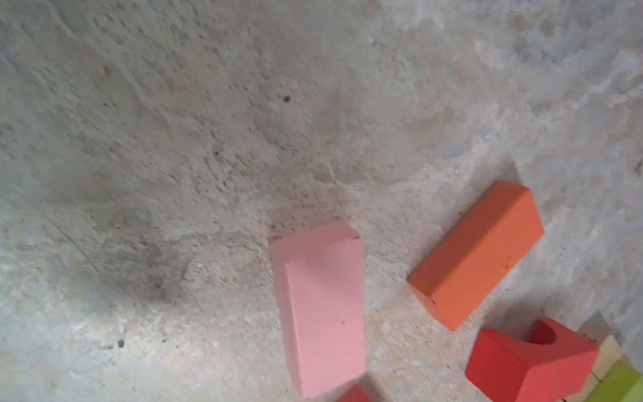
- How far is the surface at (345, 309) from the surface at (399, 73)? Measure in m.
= 0.080
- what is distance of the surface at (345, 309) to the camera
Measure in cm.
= 12.7
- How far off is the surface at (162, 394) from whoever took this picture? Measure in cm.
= 11.8
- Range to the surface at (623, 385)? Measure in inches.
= 9.8
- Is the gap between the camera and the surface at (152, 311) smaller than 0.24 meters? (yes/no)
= Yes.
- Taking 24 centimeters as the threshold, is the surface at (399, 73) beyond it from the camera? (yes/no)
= No.
